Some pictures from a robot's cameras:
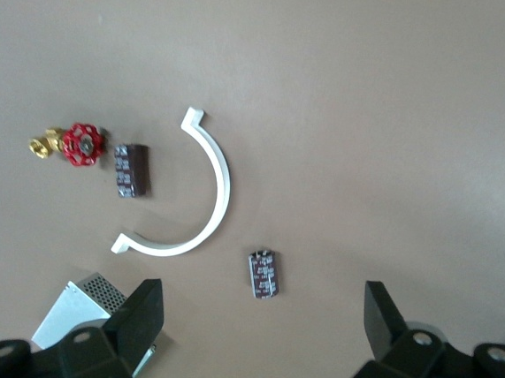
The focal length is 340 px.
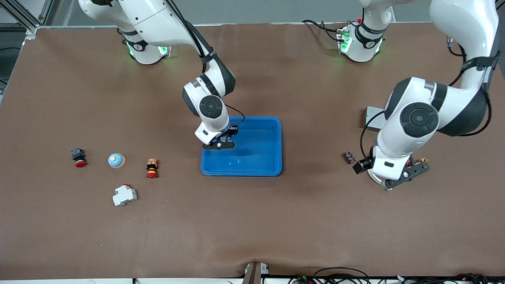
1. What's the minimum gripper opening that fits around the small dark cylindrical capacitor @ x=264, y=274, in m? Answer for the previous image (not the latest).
0.029 m
